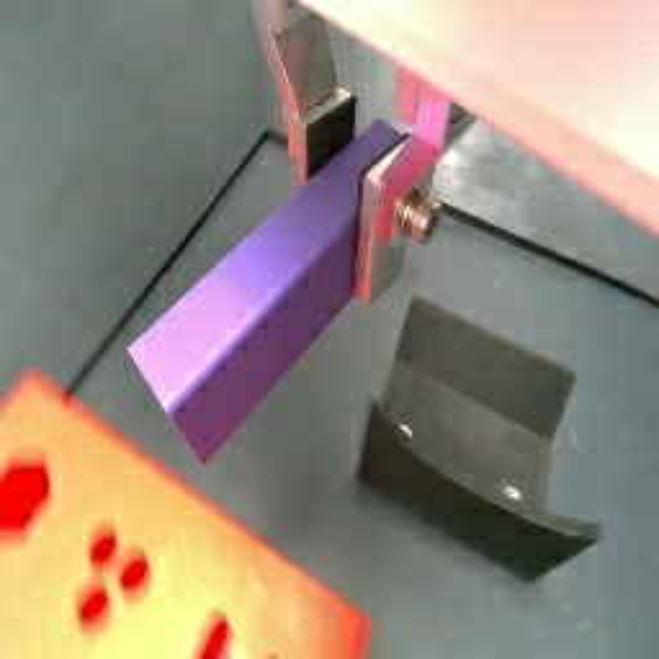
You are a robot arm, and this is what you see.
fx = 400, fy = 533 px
i need the depth for the spot at <42, 168>
Round it. -> around 11 in
I want to know how far the spot at <86, 418> is from the camera. Round it. -> around 9 in
Roughly how much farther back than the spot at <513, 510> is the spot at <570, 186>? Round it. -> around 6 in
Not the pixel distance, the real one: how far is the spot at <513, 510> from the spot at <570, 186>? Round it. -> around 10 in
Assess if the spot at <575, 598> is at a larger distance from the camera than the spot at <209, 225>. (Y/N) -> N
Can you tell how far the spot at <83, 127> is from the camera? Round it. -> around 12 in
How far from the spot at <83, 127> is the spot at <86, 418>? Round it. -> around 7 in
